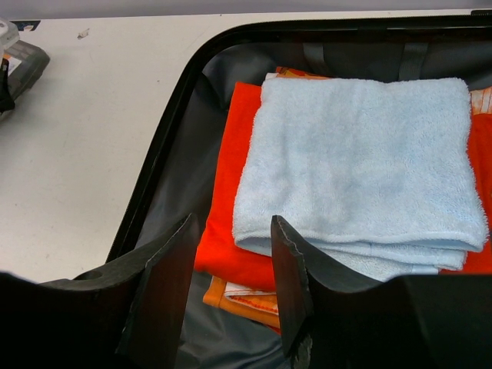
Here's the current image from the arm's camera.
Left/right direction to push the orange cloth near x=260, y=309 to the towel near x=356, y=184: right.
In image terms, the vertical direction the orange cloth near x=260, y=309 must move to reach the towel near x=356, y=184 is up.
